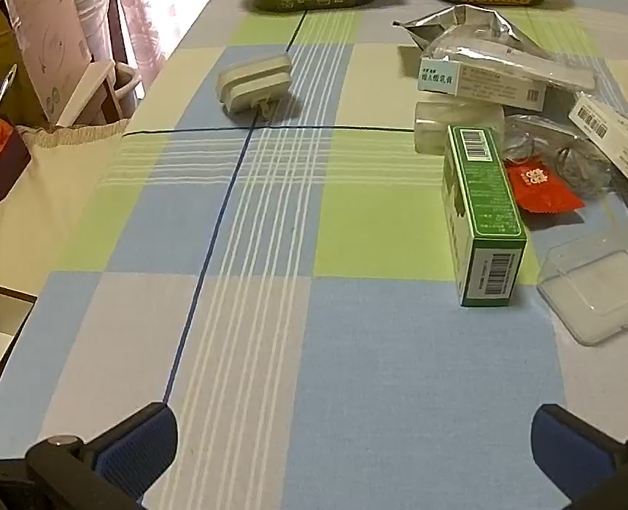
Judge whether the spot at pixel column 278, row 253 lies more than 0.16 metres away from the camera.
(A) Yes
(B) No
(A) Yes
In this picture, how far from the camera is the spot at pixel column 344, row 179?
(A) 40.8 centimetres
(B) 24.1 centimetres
(A) 40.8 centimetres
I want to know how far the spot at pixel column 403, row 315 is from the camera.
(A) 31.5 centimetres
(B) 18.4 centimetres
(A) 31.5 centimetres
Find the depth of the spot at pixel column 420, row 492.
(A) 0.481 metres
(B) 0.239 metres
(B) 0.239 metres
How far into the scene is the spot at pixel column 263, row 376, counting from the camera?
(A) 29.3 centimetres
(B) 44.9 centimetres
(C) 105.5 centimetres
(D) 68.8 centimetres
(A) 29.3 centimetres
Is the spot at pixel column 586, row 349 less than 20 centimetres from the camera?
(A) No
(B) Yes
(A) No
